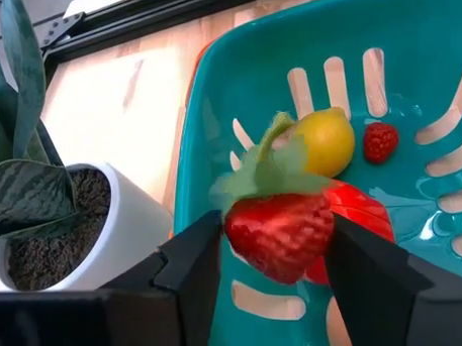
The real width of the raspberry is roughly 0.9 inches.
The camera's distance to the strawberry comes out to 3.5 inches.
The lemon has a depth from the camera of 8.2 inches.
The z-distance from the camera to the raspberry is 8.6 inches.
